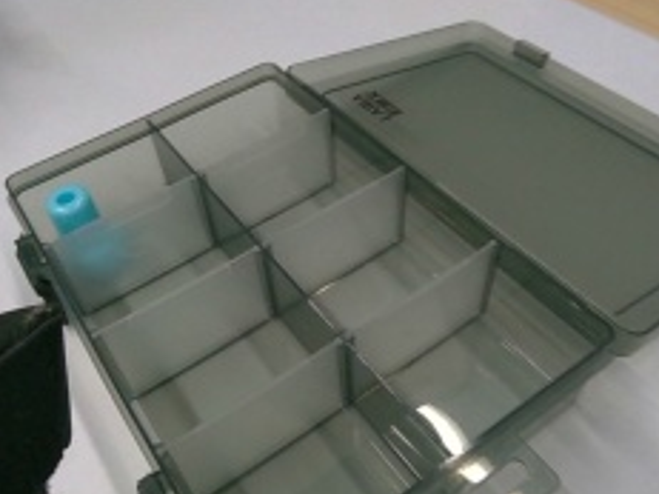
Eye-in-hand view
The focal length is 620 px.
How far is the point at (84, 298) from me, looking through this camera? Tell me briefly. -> Approximately 24.3 cm.
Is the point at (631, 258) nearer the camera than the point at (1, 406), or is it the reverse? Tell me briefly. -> The point at (1, 406) is nearer.
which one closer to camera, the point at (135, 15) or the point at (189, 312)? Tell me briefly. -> The point at (189, 312) is nearer.
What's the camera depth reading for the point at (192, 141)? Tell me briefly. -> Its depth is about 28.1 cm.
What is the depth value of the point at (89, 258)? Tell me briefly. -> 23.3 cm, roughly.
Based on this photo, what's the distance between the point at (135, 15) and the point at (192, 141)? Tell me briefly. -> I'd say 19.3 cm.
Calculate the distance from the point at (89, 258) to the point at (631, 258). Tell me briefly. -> Looks like 21.2 cm.
